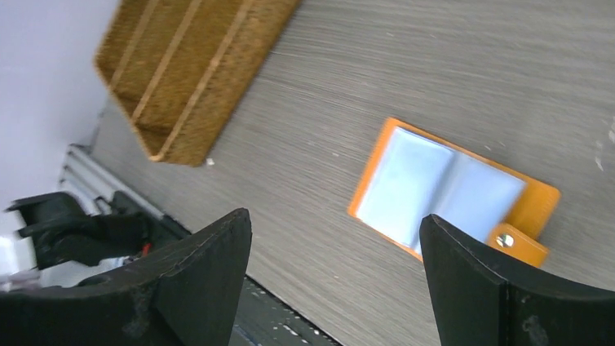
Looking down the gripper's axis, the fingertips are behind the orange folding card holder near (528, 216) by 59 mm.
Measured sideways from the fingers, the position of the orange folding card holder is 139 mm right.
